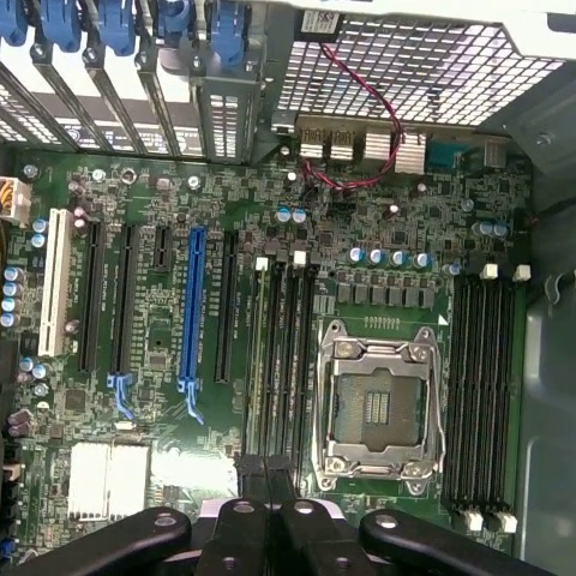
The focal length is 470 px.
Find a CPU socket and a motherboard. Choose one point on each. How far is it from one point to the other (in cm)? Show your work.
CPU socket: pixel (378, 429), depth ≈ 28.9 cm
Motherboard: pixel (205, 315), depth ≈ 29.2 cm
Gap across the image ≈ 12.7 cm
Depth gap = 29.2 − 28.9 = 0.3 cm
Total distance = √(gap across the image² + depth gap²) = √(12.7² + 0.3²) = 12.7 cm
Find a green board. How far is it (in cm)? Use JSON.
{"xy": [237, 198], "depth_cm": 29.4}
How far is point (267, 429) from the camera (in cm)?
28.7
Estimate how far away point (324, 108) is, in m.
0.253
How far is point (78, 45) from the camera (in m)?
0.179
